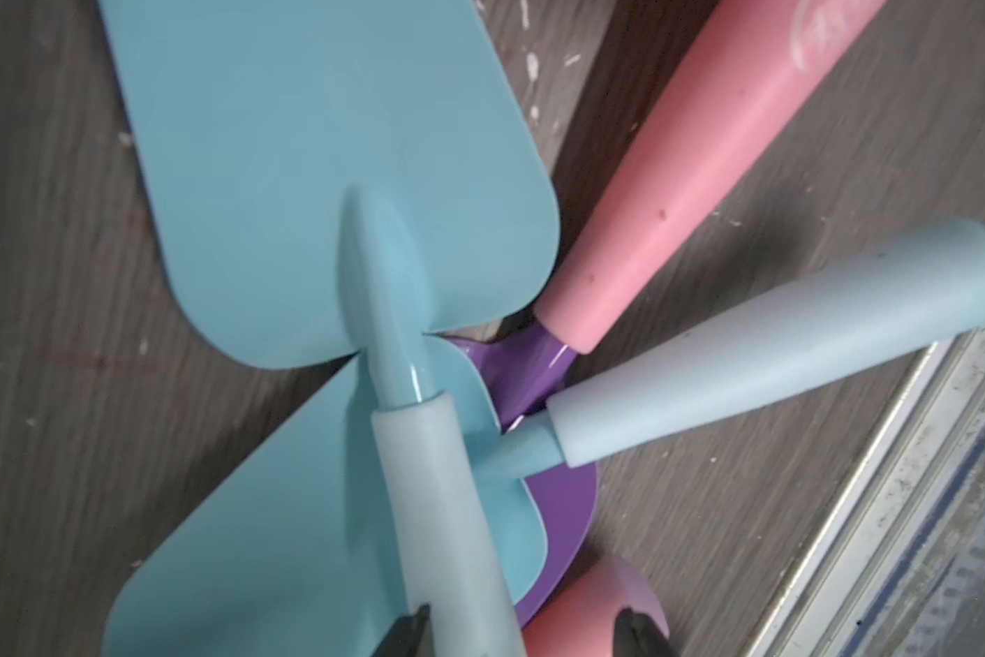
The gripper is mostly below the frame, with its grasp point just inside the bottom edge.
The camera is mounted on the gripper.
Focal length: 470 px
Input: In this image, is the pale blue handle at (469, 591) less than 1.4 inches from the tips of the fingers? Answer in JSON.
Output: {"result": true}
